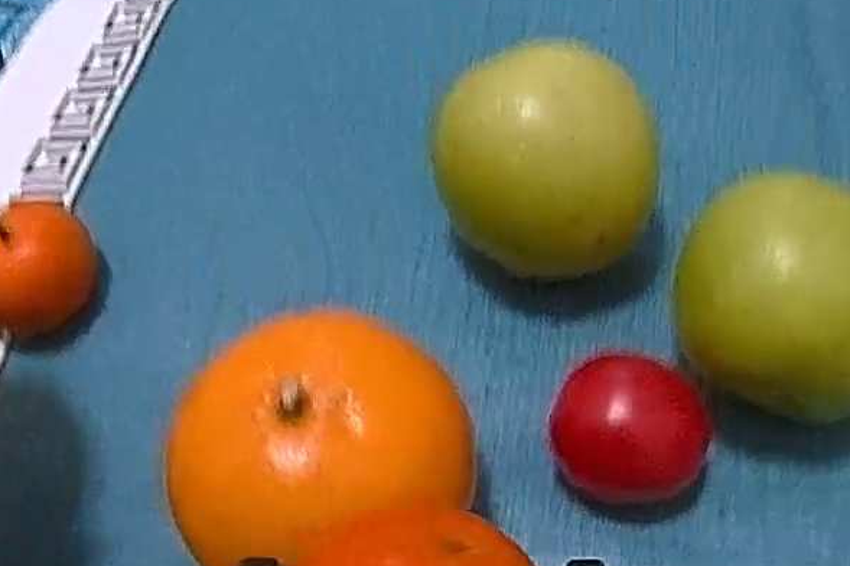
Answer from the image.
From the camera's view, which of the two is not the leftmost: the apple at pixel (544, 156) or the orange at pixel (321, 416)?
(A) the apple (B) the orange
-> (A) the apple
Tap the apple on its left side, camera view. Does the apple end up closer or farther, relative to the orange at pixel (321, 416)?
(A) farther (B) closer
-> (A) farther
